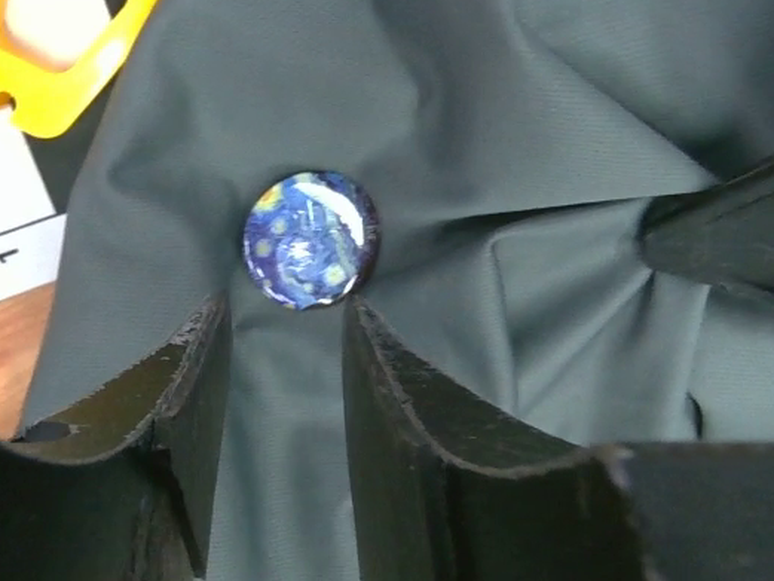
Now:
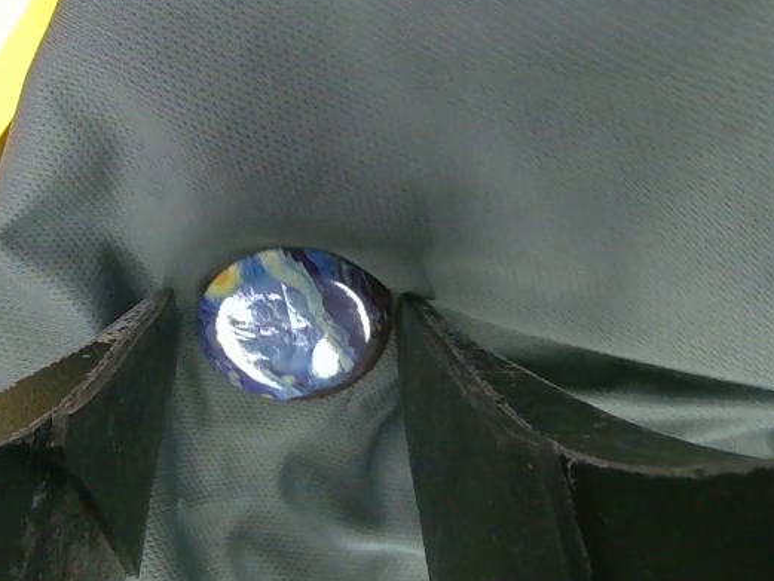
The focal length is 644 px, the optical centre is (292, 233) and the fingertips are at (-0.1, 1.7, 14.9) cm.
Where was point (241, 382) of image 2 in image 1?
[273, 290]
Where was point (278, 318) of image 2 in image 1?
[304, 230]
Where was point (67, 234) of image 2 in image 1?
[156, 168]
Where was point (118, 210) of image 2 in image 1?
[191, 147]
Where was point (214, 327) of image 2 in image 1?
[257, 238]
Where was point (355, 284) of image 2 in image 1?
[359, 199]
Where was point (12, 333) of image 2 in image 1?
[106, 258]
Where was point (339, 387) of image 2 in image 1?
[345, 293]
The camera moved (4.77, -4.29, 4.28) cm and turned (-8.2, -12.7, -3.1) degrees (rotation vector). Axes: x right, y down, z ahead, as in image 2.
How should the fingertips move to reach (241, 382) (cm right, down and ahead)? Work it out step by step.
Match in image 1: (273, 290)
Lens distortion: small
Corrected for the turn = (273, 290) rotated by (8.2, 12.7, 3.1) degrees = (417, 200)
Disparity in y = 200 - 382 = -182 px
Pixels from centre = 200 - 233 = -33 px
Depth = (focal length * move down - pixels from centre * move ahead) / disparity = (644 * (-4.29) - (-33) * 4.28) / (-182) = (-2762.76 - (-141.24)) / (-182) = -2621.52 / (-182) = 14.4 cm
Right of the camera = (x - centre x) * depth / focal length = (241 - 292) * 14.4 / 644 = -1.1 cm
Down from the camera = (y - centre y) * depth / focal length = (382 - 233) * 14.4 / 644 = 3.3 cm
Offset = (right, down, depth) - fingertips = (-1.1, 3.3, 14.4) - (-0.1, 1.7, 14.9) = (-1.0, 1.6, -0.5) cm
Would closing now pinch that exact spot? yes
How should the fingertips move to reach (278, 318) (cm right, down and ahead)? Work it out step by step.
Match in image 1: (304, 230)
Lens distortion: small
Corrected for the turn = (304, 230) rotated by (8.2, 12.7, 3.1) degrees = (454, 140)
Disparity in y = 140 - 318 = -178 px
Pixels from centre = 140 - 233 = -93 px
Depth = (focal length * move down - pixels from centre * move ahead) / disparity = (644 * (-4.29) - (-93) * 4.28) / (-178) = (-2762.76 - (-398.04)) / (-178) = -2364.72 / (-178) = 13.3 cm
Right of the camera = (x - centre x) * depth / focal length = (278 - 292) * 13.3 / 644 = -0.3 cm
Down from the camera = (y - centre y) * depth / focal length = (318 - 233) * 13.3 / 644 = 1.8 cm
Offset = (right, down, depth) - fingertips = (-0.3, 1.8, 13.3) - (-0.1, 1.7, 14.9) = (-0.2, 0.1, -1.6) cm
Would closing now pinch that exact spot? maybe
